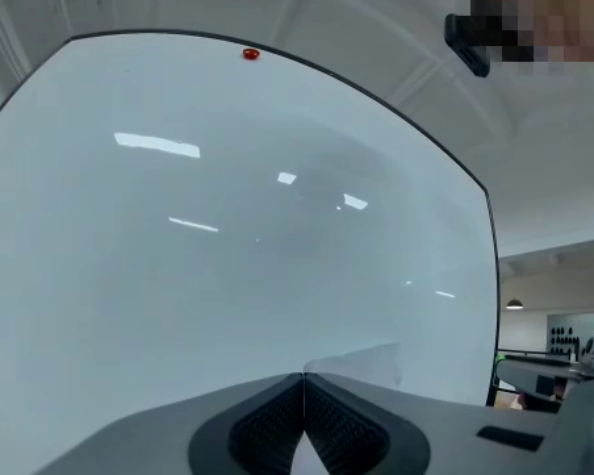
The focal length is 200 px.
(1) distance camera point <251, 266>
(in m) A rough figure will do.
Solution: roughly 0.19 m
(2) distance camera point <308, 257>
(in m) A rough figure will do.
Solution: roughly 0.21 m
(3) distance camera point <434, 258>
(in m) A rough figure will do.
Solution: roughly 0.29 m
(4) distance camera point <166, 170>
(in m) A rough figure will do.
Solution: roughly 0.19 m
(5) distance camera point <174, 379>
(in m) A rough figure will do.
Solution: roughly 0.14 m
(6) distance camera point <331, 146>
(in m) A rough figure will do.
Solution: roughly 0.28 m
